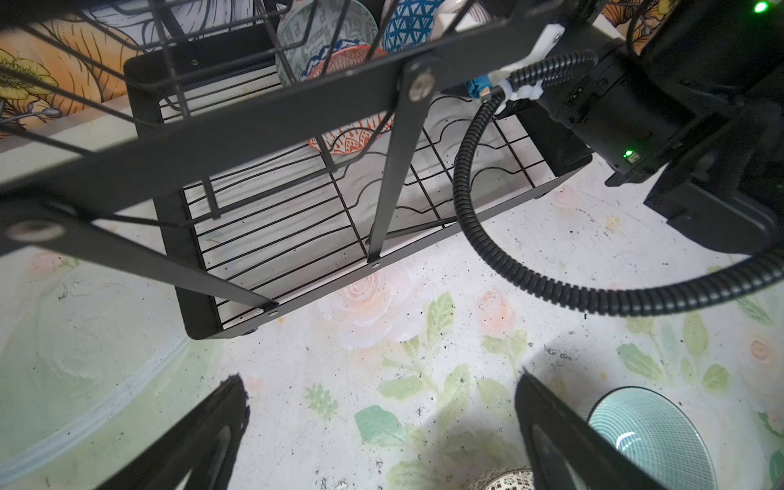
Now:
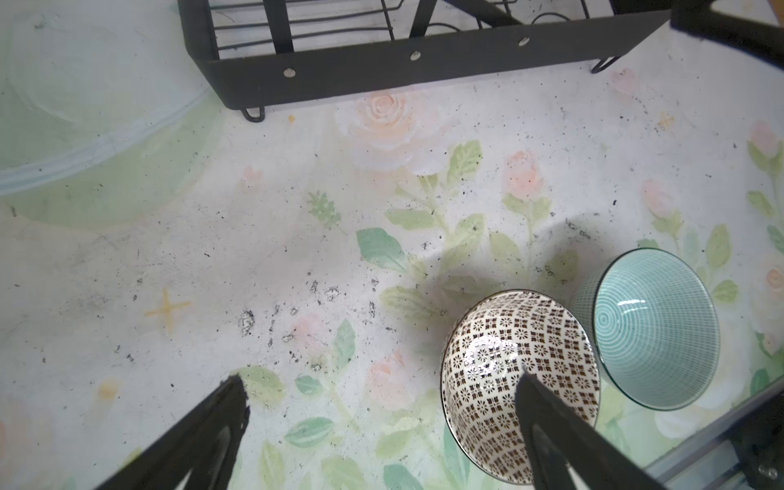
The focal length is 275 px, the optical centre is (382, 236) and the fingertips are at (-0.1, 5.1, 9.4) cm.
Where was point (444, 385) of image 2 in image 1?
out of view
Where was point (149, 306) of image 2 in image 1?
out of view
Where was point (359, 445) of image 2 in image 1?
out of view
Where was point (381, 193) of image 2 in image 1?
[370, 369]
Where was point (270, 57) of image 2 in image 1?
[260, 315]
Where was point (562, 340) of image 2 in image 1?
out of view
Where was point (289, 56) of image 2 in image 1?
[274, 310]
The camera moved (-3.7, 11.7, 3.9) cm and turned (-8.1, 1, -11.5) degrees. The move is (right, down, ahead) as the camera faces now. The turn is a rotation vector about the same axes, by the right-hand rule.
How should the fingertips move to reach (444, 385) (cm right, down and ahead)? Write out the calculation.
Same point in image 1: out of view, so can't triangulate
Depth ≈ 18.5 cm
Right of the camera ≈ 4.2 cm
Down from the camera ≈ 9.4 cm
From the fingertips = (right, down, depth) − fingertips = (4.2, 9.4, 18.5) − (-0.1, 5.1, 9.4) = (4.3, 4.3, 9.1) cm
Between the fingers? no
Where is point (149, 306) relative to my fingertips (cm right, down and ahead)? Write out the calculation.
Same point in image 1: out of view, so can't triangulate
Depth ≈ 21.2 cm
Right of the camera ≈ -18.0 cm
Down from the camera ≈ 5.1 cm
From the fingertips = (right, down, depth) − fingertips = (-18.0, 5.1, 21.2) − (-0.1, 5.1, 9.4) = (-17.9, 0.0, 11.8) cm
Between the fingers? no
